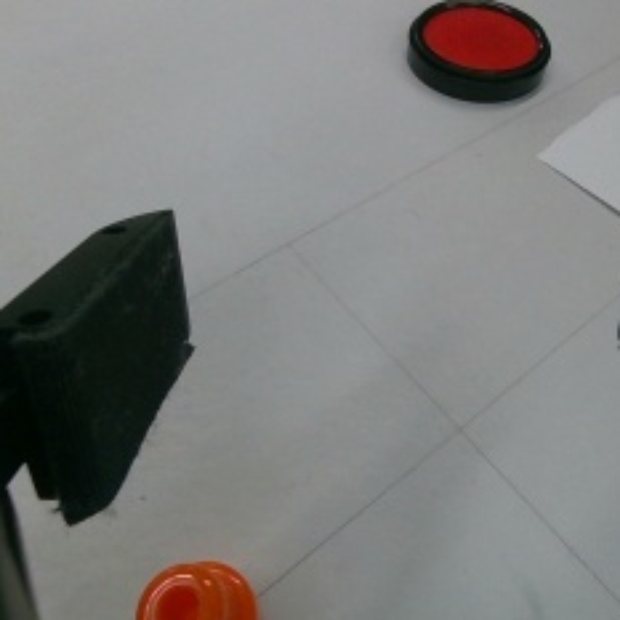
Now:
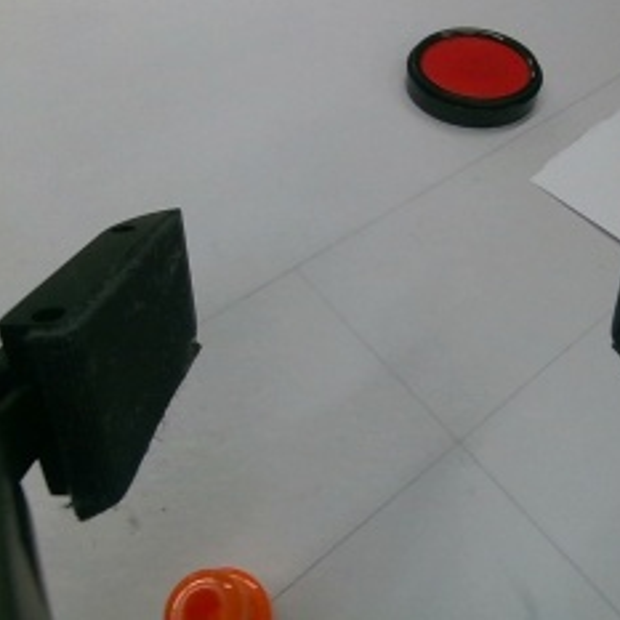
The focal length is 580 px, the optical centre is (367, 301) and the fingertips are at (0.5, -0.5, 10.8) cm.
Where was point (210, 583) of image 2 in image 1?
[189, 579]
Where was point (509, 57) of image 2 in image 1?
[516, 29]
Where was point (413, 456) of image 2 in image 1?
[412, 443]
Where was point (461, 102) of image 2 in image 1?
[466, 75]
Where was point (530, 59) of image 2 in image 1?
[538, 32]
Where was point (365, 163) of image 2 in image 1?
[364, 137]
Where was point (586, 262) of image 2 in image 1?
[595, 242]
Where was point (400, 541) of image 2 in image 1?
[396, 534]
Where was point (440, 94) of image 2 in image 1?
[444, 66]
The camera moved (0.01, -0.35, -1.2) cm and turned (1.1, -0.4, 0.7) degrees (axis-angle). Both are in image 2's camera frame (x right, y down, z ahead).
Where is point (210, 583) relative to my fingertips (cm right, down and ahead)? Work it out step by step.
Same point in image 1: (189, 579)
Lens distortion: small
Without the rotation = (189, 579) rotated by (-1.1, 0.4, -0.7) degrees = (195, 594)
Parallax in x = 195 - 210 = -15 px
Pixels from centre = 195 - 367 = -172 px
Depth = (focal length * move right - pixels from centre * move ahead) / parallax = (580 * 0.01 - (-172) * (-1.2)) / (-15) = (5.8 - 206.4) / (-15) = -200.6 / (-15) = 13.4 cm
Right of the camera = (x - centre x) * depth / focal length = (210 - 367) * 13.4 / 580 = -3.6 cm
Down from the camera = (y - centre y) * depth / focal length = (583 - 301) * 13.4 / 580 = 6.5 cm
Offset = (right, down, depth) - fingertips = (-3.6, 6.5, 13.4) - (0.5, -0.5, 10.8) = (-4.1, 7.0, 2.6) cm
Would closing now pinch that exact spot? no
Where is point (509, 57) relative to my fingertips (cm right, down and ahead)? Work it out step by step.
Same point in image 1: (516, 29)
Lens distortion: small
Without the rotation = (516, 29) rotated by (-1.1, 0.4, -0.7) degrees = (516, 40)
Parallax in y = 40 - 57 = -17 px
Pixels from centre = 40 - 301 = -261 px
Depth = (focal length * move down - pixels from centre * move ahead) / parallax = (580 * (-0.35) - (-261) * (-1.2)) / (-17) = (-203 - 313.2) / (-17) = -516.2 / (-17) = 30.4 cm
Right of the camera = (x - centre x) * depth / focal length = (509 - 367) * 30.4 / 580 = 7.4 cm
Down from the camera = (y - centre y) * depth / focal length = (57 - 301) * 30.4 / 580 = -12.8 cm
Offset = (right, down, depth) - fingertips = (7.4, -12.8, 30.4) - (0.5, -0.5, 10.8) = (6.9, -12.3, 19.6) cm
Would closing now pinch that exact spot? no
